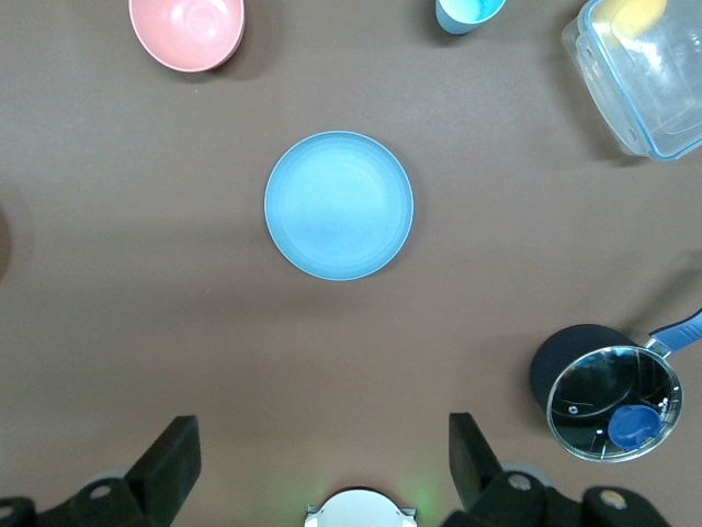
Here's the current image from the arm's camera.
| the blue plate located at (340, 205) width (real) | 20.4 cm. |
